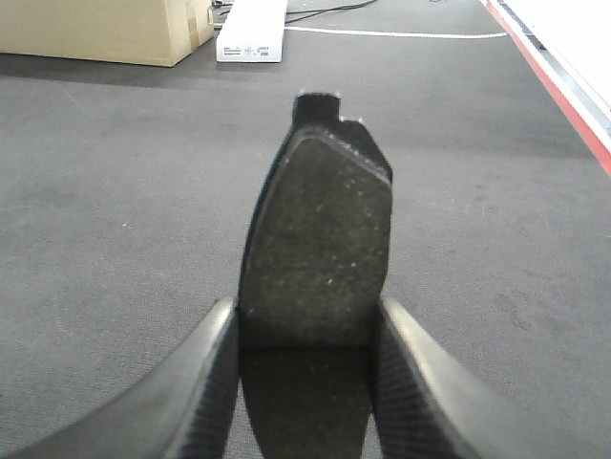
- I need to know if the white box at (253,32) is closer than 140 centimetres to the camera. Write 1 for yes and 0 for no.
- 1
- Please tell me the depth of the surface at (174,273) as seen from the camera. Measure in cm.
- 48.5 centimetres
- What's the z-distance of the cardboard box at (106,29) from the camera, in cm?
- 96.9 centimetres
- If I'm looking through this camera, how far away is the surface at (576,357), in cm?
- 40.4 centimetres
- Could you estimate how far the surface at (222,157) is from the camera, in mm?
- 684 millimetres
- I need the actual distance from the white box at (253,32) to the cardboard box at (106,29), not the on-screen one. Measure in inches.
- 11.9 inches
